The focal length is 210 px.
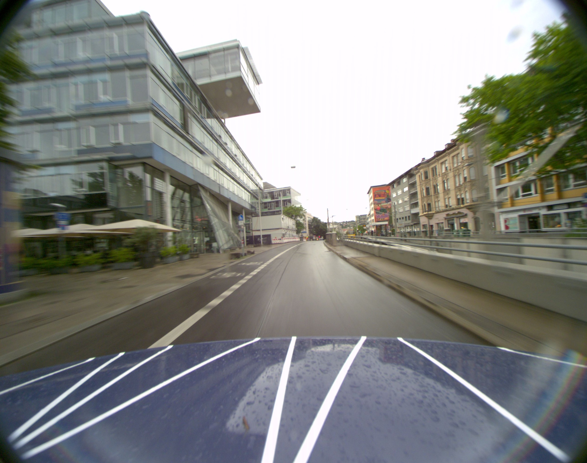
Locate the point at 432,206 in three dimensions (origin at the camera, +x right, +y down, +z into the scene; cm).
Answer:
(3056, -600, 4558)

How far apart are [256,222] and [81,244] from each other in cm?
2524

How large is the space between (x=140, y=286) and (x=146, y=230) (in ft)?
16.6

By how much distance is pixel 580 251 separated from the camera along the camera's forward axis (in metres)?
9.13

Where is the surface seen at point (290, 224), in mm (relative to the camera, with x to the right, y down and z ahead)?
(-929, -2248, 48898)

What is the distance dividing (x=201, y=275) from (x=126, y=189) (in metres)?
14.1

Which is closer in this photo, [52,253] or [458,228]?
[52,253]

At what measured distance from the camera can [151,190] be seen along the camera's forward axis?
17761mm

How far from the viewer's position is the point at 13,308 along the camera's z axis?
549 cm

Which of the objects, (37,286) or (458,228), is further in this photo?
(458,228)

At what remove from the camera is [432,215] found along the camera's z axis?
4588 centimetres

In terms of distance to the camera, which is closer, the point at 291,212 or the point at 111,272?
the point at 111,272

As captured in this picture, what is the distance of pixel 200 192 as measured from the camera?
25919 millimetres

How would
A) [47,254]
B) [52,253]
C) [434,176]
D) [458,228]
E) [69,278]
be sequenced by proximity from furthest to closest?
[434,176] → [458,228] → [52,253] → [47,254] → [69,278]

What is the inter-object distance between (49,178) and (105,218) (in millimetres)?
4341

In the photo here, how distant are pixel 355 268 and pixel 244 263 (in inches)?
265

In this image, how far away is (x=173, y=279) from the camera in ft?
28.0

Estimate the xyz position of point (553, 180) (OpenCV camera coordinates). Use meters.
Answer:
(29.10, -6.04, 23.19)

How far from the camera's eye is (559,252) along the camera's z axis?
389 inches

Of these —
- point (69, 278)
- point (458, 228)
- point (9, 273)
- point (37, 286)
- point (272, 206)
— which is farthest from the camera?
point (272, 206)

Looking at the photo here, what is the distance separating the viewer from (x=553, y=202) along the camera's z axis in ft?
76.0

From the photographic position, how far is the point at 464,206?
36.2 metres

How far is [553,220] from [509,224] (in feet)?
15.8
